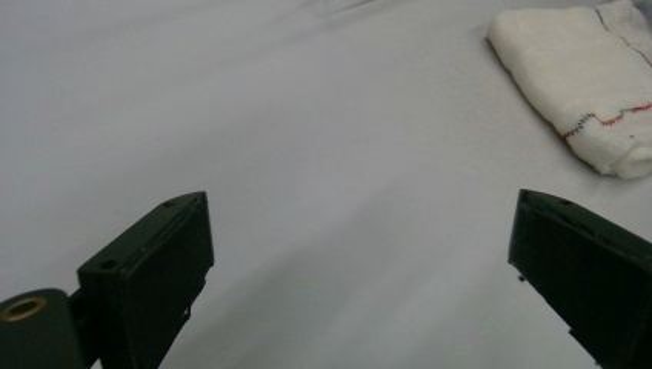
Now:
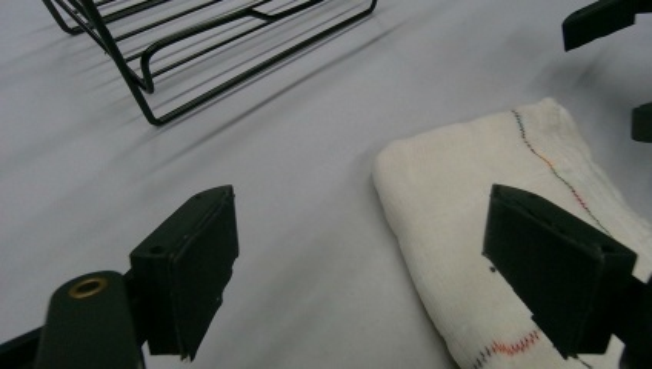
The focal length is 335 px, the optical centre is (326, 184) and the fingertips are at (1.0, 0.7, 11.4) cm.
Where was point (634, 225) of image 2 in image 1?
out of view
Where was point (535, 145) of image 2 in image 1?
[612, 29]
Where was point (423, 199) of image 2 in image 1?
[532, 40]
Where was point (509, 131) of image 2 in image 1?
[592, 18]
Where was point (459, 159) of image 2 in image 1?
[555, 25]
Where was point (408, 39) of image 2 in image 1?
out of view
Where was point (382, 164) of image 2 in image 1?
[498, 19]
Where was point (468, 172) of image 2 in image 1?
[562, 35]
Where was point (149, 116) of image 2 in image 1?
out of view
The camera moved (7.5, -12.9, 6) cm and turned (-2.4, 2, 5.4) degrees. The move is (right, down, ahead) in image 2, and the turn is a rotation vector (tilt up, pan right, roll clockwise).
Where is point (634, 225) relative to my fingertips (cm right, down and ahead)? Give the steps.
Match in image 1: out of view, so can't triangulate
Depth by eye ≈ 18.3 cm
Right of the camera ≈ 17.0 cm
Down from the camera ≈ 2.2 cm
From the fingertips = (right, down, depth) - fingertips = (17.0, 2.2, 18.3) - (1.0, 0.7, 11.4) = (16.0, 1.5, 6.9) cm
Is that point where the fingertips would close? no
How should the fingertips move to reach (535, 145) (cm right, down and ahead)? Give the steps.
Match in image 1: (612, 29)
Lens distortion: small
With the camera's turn undone = (612, 29) rotated by (2.4, -2, -5.4) degrees = (582, -9)
Disparity in y = -9 - 145 = -154 px
Pixels from centre = -9 - 184 = -193 px
Depth = (focal length × move down - pixels from centre × move ahead) / disparity = (335 × (-12.9) - (-193) × 6) / (-154) = (-4321.5 - (-1158)) / (-154) = -3163.5 / (-154) = 20.5 cm
Right of the camera = (x - centre x) × depth / focal length = (535 - 326) × 20.5 / 335 = 12.8 cm
Down from the camera = (y - centre y) × depth / focal length = (145 - 184) × 20.5 / 335 = -2.4 cm
From the fingertips = (right, down, depth) - fingertips = (12.8, -2.4, 20.5) - (1.0, 0.7, 11.4) = (11.8, -3.1, 9.1) cm
Is that point where the fingertips would close? no
